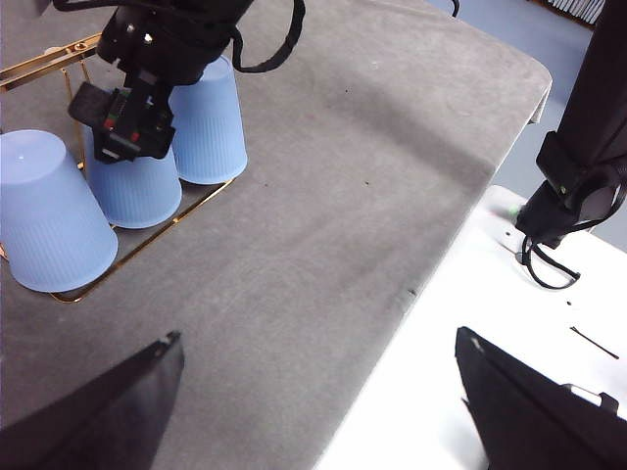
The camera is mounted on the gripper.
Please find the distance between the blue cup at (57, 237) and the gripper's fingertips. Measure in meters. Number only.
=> 0.282
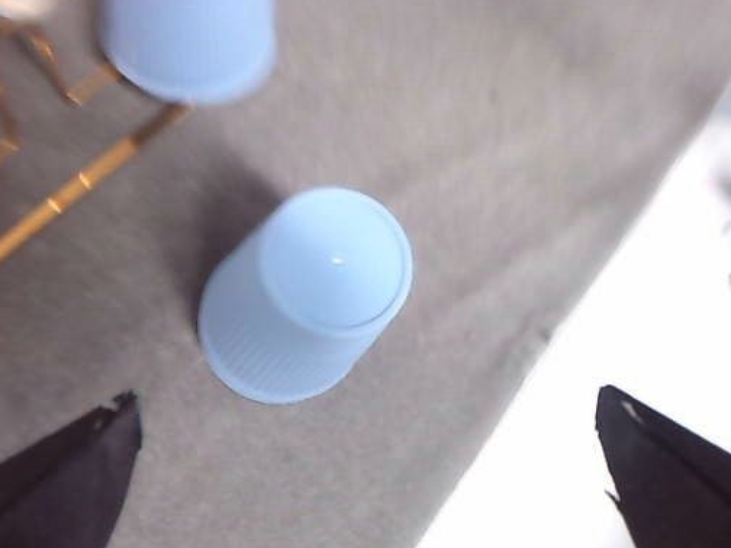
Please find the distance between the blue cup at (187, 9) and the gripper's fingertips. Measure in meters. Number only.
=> 0.223
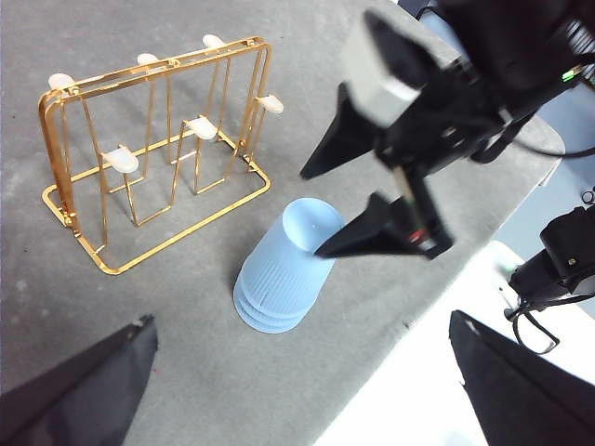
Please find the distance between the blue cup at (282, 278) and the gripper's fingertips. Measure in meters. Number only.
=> 0.253
